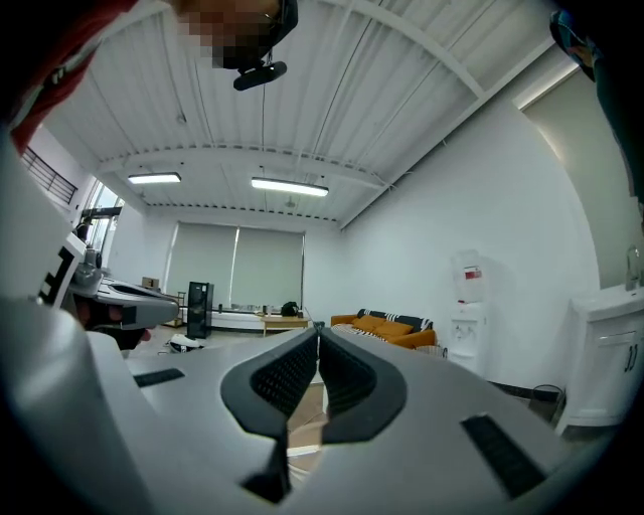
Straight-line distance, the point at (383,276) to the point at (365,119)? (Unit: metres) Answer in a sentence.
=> The distance is about 2.16 m.
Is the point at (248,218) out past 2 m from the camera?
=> Yes
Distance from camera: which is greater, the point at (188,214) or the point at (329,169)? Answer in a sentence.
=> The more distant is the point at (188,214).
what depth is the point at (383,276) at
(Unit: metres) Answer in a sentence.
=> The camera is 2.30 m from the point at (383,276).
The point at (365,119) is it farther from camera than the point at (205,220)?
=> No
